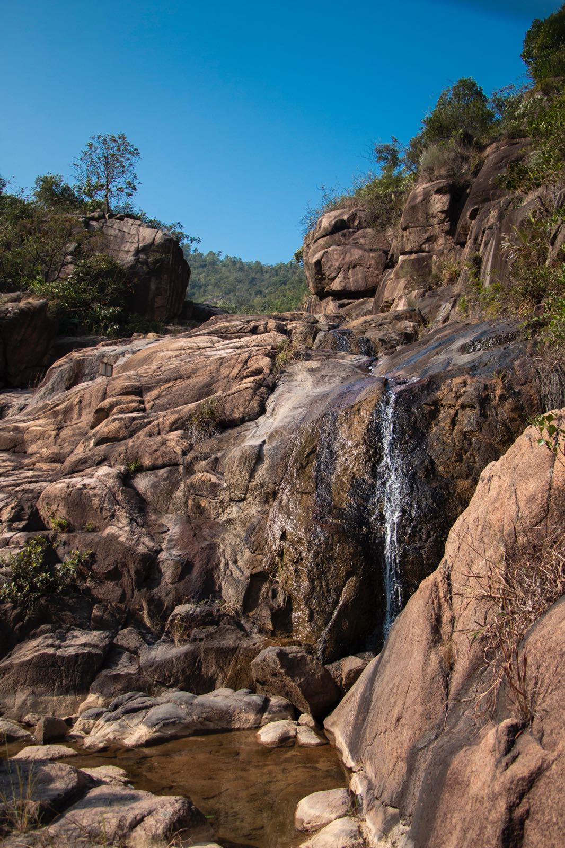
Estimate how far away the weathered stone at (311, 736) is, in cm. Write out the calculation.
Edge pixels: (296, 740), (327, 740)
Physical size ≈ 33.1 cm
Size in the image = 327 - 296 = 31 px
Focal length ≈ 650 px
Depth = focal length × physical size / size in the image = 650 × 33.1 / 31 = 694.0 cm
